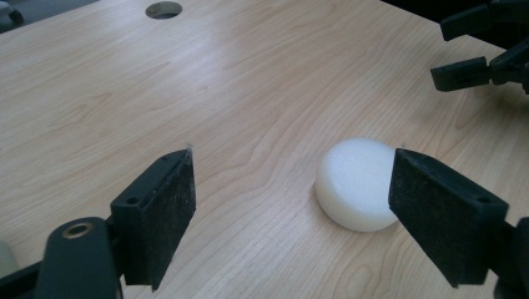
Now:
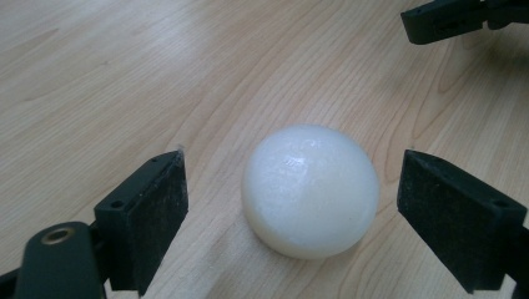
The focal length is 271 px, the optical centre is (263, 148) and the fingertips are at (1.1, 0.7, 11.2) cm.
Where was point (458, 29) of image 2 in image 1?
[471, 83]
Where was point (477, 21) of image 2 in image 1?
[484, 79]
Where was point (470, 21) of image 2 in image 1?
[480, 78]
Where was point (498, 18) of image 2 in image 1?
[499, 77]
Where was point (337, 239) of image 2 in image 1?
[383, 215]
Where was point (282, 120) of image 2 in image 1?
[338, 138]
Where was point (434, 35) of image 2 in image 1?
[454, 86]
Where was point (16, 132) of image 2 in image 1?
[147, 131]
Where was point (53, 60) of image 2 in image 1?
[168, 83]
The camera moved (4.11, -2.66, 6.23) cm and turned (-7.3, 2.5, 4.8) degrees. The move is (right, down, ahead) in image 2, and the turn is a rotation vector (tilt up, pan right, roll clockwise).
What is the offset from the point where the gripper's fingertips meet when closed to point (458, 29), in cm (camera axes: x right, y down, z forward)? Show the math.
Same point in image 1: (471, 83)
Lens distortion: small
Without the rotation = (471, 83) rotated by (7.3, -2.5, -4.8) degrees = (454, 31)
Disparity in x = 454 - 458 = -4 px, too small to triangulate
Depth ~ 15.7 cm
Right of the camera ~ 11.5 cm
Down from the camera ~ -7.0 cm
From the fingertips = (right, down, depth) - fingertips = (11.5, -7.0, 15.7) - (1.1, 0.7, 11.2) = (10.4, -7.7, 4.5) cm
Between the fingers? no
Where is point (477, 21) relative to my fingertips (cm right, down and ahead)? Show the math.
Same point in image 1: (484, 79)
Lens distortion: small, but the shift is too small to rely on once the turn is undone
Depth ~ 15.1 cm
Right of the camera ~ 12.1 cm
Down from the camera ~ -7.2 cm
From the fingertips = (right, down, depth) - fingertips = (12.1, -7.2, 15.1) - (1.1, 0.7, 11.2) = (11.0, -7.9, 3.9) cm
Between the fingers? no
